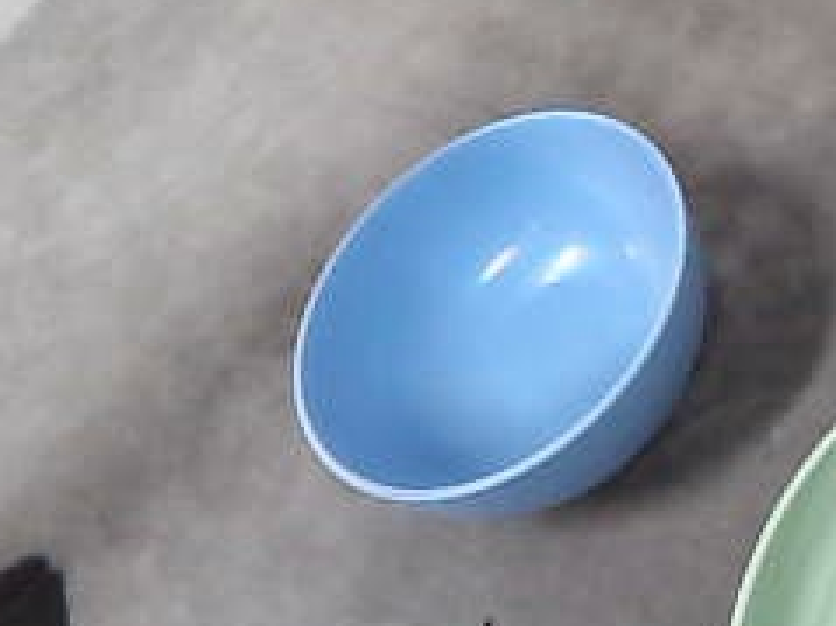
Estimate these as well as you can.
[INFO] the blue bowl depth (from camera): 53.1 cm
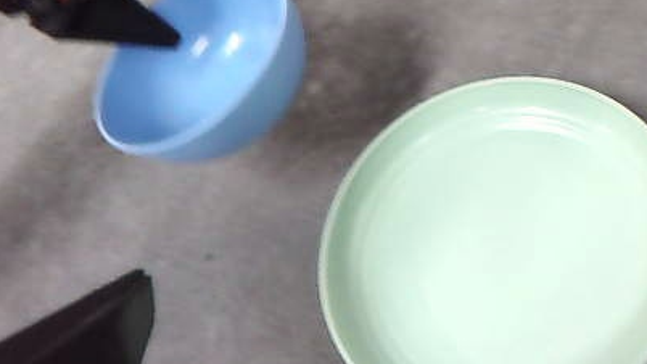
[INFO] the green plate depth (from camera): 39.8 cm
